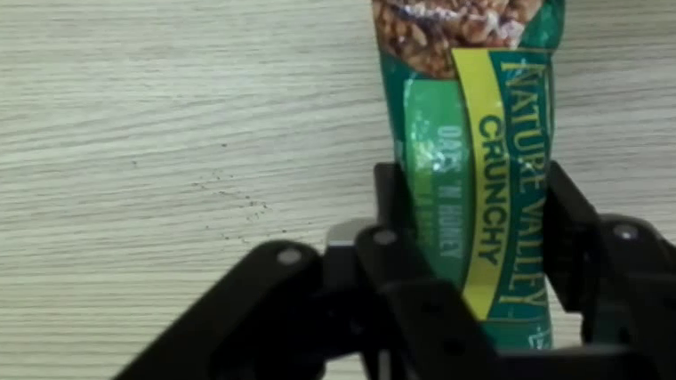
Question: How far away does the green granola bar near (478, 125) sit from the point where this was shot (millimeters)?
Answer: 148 millimeters

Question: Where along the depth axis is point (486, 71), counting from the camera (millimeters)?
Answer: 144 millimeters

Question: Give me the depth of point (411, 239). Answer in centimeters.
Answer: 13 centimeters

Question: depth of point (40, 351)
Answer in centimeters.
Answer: 33 centimeters

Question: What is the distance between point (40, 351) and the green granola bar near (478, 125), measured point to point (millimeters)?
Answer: 269 millimeters

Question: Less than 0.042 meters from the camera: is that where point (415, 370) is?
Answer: no

